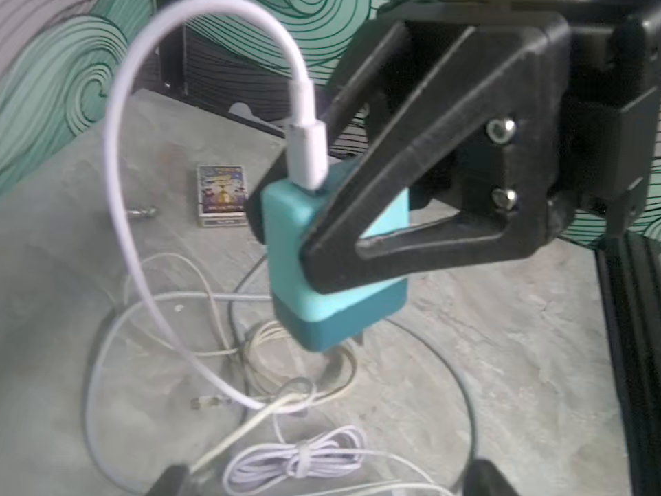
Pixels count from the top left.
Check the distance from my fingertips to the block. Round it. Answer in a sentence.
The gap from the gripper tips to the block is around 4 cm.
